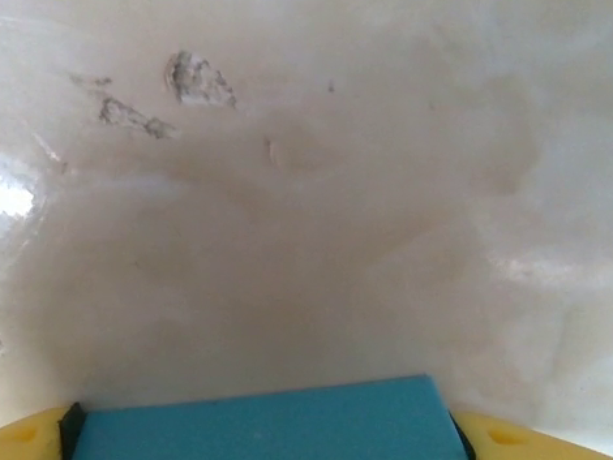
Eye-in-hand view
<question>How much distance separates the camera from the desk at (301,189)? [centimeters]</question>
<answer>7.7 cm.</answer>
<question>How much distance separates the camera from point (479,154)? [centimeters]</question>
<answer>7.8 cm.</answer>
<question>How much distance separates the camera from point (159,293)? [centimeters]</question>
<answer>8.2 cm.</answer>
